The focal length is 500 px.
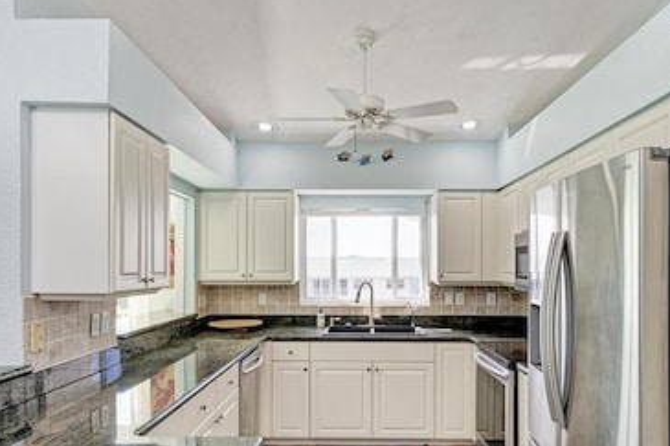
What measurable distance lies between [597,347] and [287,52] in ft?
7.14

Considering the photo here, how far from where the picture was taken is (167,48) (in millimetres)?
2906

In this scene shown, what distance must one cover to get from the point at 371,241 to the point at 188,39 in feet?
9.01

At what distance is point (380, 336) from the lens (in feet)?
13.2

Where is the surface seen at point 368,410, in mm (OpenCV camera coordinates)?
(271, 1519, 3947)

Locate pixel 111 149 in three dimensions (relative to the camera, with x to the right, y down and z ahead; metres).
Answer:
(-0.90, -0.29, 2.07)

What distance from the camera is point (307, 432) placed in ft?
13.0

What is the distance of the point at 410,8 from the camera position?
2443 millimetres

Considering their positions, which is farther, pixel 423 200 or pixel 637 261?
pixel 423 200

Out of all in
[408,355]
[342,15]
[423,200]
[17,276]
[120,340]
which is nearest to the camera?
[17,276]

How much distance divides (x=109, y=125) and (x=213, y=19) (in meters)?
0.86

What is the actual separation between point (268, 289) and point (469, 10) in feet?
10.2

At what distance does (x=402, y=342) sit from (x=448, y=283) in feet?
2.36

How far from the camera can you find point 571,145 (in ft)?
9.20

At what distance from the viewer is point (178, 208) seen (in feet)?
14.4

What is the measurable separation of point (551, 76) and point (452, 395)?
243 cm

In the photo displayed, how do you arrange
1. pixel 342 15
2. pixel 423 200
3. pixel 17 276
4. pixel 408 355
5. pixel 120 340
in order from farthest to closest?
pixel 423 200 → pixel 408 355 → pixel 120 340 → pixel 342 15 → pixel 17 276

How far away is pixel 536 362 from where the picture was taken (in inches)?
87.2

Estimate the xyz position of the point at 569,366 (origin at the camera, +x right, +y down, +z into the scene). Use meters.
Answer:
(0.85, 0.52, 1.76)

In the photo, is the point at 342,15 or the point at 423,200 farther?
the point at 423,200

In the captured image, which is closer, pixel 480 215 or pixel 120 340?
pixel 120 340

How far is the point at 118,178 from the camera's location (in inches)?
84.2

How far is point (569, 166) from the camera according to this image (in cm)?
292
